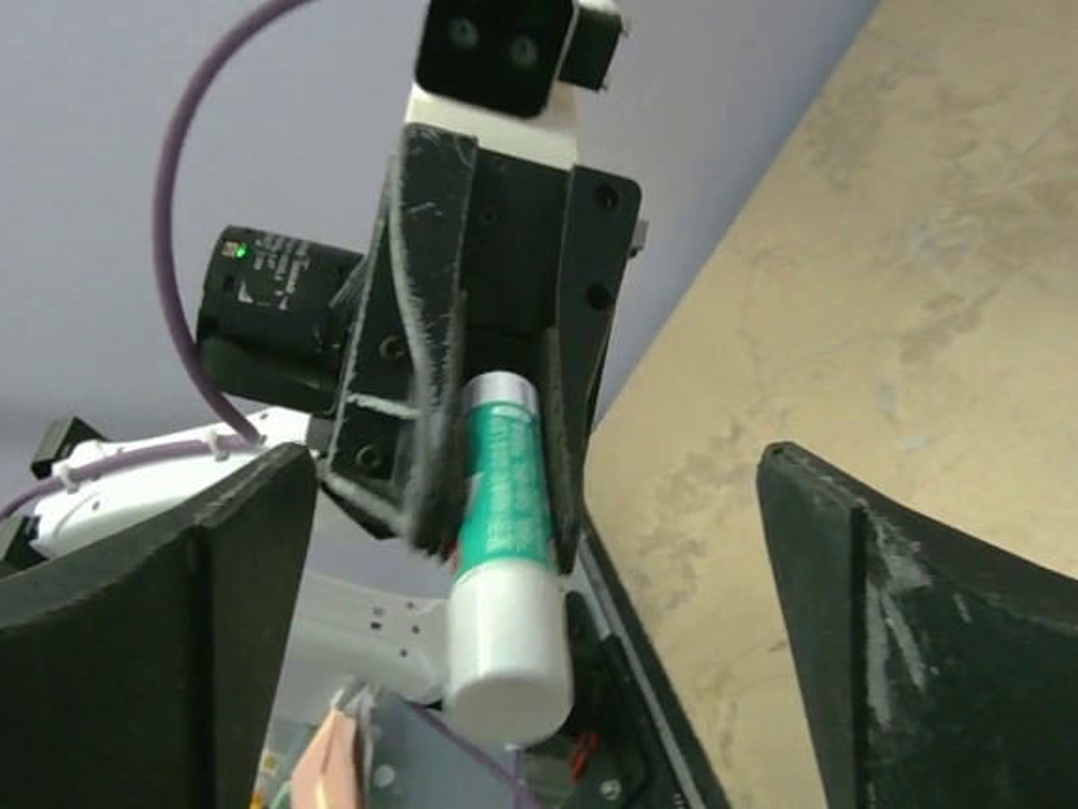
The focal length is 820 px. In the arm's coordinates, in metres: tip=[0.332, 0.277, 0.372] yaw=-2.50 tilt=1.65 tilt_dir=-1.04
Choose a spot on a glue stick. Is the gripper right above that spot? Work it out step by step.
Glue stick: pixel (506, 695)
Where the gripper would land: (536, 514)
Offset right in the picture ≈ -0.003 m
Offset up in the picture ≈ -0.035 m
Picture right, in the arm's axes = (cos(yaw), sin(yaw)) = (cos(-2.50), sin(-2.50)) = (-0.801, -0.598)
Picture up, in the arm's axes = (-sin(yaw), cos(yaw)) = (0.598, -0.801)
Move = offset right * picture right + offset up * picture up = -0.003 * (-0.801, -0.598) + (-0.035) * (0.598, -0.801) = (-0.019, 0.030) m
Goal = tip + move = (0.332, 0.277) + (-0.019, 0.030) = (0.313, 0.307) m
Distance to move = sqrt((-0.019)^2 + 0.030^2) = 0.036 m
Lined up (within 0.02 m)? 0.036 >= 0.02, so no
